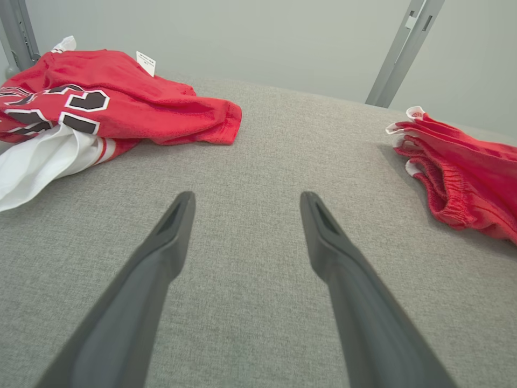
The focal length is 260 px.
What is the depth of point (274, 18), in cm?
64.9
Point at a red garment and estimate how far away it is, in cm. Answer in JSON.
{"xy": [86, 89], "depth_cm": 24.2}
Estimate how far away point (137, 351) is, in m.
0.060
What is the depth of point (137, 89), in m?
0.254
